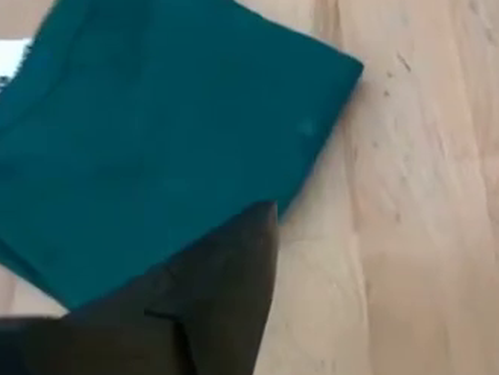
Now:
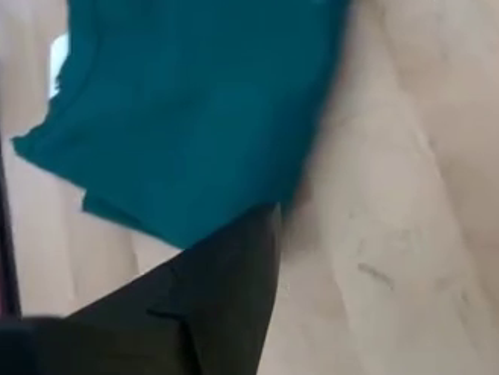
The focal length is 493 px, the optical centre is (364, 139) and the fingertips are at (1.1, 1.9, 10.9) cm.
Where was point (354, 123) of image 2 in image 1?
[299, 246]
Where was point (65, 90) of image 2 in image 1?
out of view
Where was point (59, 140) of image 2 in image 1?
out of view
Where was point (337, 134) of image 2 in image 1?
[284, 251]
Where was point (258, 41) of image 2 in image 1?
[237, 145]
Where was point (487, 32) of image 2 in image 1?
[439, 207]
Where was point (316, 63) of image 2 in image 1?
[286, 184]
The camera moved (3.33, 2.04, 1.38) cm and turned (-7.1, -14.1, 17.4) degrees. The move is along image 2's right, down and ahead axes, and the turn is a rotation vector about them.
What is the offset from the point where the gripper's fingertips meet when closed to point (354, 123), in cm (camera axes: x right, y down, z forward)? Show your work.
Same point in image 1: (299, 246)
Lens distortion: small
Without the rotation = (299, 246) rotated by (7.1, 14.1, -17.4) degrees = (445, 180)
Disparity in x = 445 − 354 = 91 px
Pixels from centre = 445 − 364 = 81 px
Depth = (focal length × move right − pixels from centre × move ahead) / disparity = (493 × 3.33 − 81 × 1.38) / 91 = (1641.69 − 111.78) / 91 = 1529.91 / 91 = 16.8 cm
Right of the camera = (x − centre x) × depth / focal length = (354 − 364) × 16.8 / 493 = -0.3 cm
Down from the camera = (y − centre y) × depth / focal length = (123 − 139) × 16.8 / 493 = -0.5 cm
Offset = (right, down, depth) − fingertips = (-0.3, -0.5, 16.8) − (1.1, 1.9, 10.9) = (-1.4, -2.4, 5.9) cm
Would the fingertips close on that exact spot? no
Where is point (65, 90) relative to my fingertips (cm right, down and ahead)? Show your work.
Same point in image 1: out of view, so can't triangulate
Depth by eye ≈ 19.6 cm
Right of the camera = (x − centre x) × depth / focal length = (65 − 364) × 19.6 / 493 = -11.9 cm
Down from the camera = (y − centre y) × depth / focal length = (90 − 139) × 19.6 / 493 = -1.9 cm
Offset = (right, down, depth) − fingertips = (-11.9, -1.9, 19.6) − (1.1, 1.9, 10.9) = (-13.0, -3.8, 8.7) cm
Would the fingertips close on that exact spot? no
